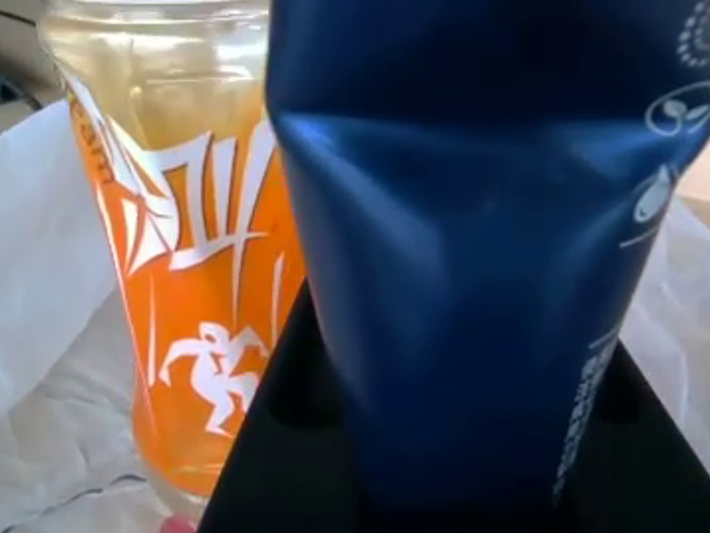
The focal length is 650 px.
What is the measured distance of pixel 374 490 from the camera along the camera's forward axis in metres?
0.070

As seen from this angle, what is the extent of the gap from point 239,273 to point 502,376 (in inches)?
4.66

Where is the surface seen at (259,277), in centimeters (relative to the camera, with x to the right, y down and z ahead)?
(-2.4, 0.3, 17.2)

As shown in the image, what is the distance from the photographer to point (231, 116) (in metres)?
0.143

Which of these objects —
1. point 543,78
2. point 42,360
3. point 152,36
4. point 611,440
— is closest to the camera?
point 543,78

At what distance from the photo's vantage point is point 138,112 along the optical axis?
139mm

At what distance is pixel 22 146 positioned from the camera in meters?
0.210

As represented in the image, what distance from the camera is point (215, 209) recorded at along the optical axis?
0.508 feet

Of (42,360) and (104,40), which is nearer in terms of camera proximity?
(104,40)

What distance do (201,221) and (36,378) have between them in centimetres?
13.3

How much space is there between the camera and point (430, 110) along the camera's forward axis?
44 millimetres

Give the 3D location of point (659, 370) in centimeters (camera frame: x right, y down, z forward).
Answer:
(9.9, 3.4, 21.0)

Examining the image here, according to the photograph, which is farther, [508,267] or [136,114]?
[136,114]

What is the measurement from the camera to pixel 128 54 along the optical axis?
0.133 metres

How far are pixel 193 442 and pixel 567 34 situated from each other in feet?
0.588

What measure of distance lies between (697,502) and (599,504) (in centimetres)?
1.1

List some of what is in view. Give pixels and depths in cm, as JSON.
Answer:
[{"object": "blue tube", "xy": [498, 191], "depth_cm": 4.6}, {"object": "bottle", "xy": [179, 273], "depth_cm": 16.4}]

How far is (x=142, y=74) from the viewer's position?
0.135m
